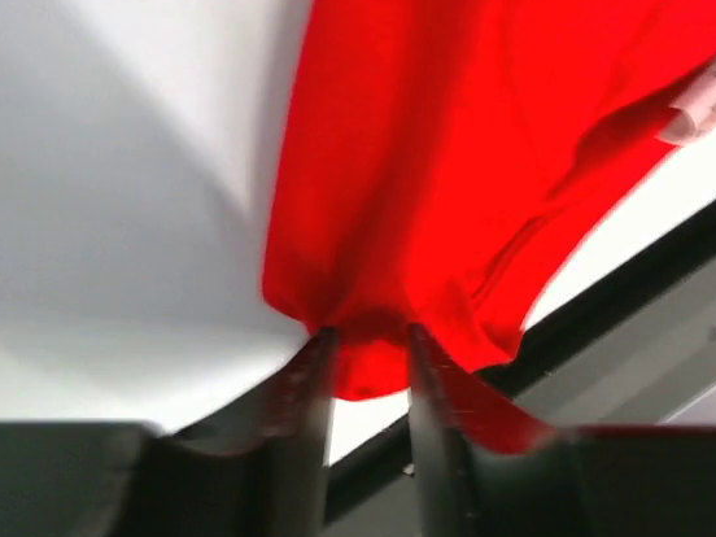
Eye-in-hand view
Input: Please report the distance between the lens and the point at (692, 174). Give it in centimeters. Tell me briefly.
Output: 17.6 cm, roughly.
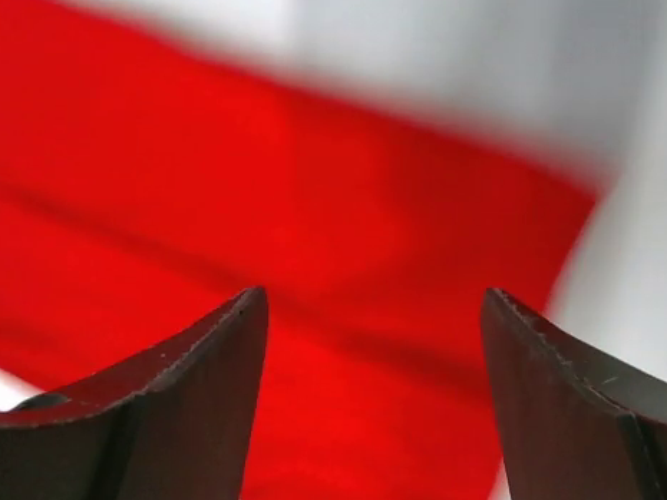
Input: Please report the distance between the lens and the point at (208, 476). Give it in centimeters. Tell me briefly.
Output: 10.2 cm, roughly.
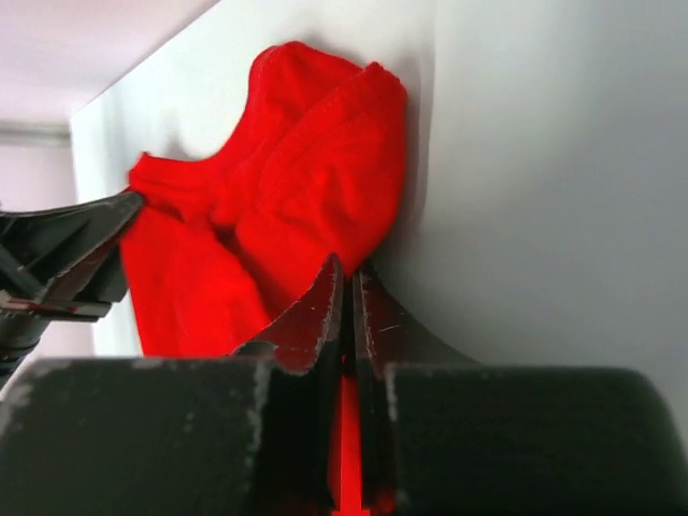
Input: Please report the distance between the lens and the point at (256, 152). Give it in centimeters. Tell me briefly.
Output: 20.8 cm, roughly.
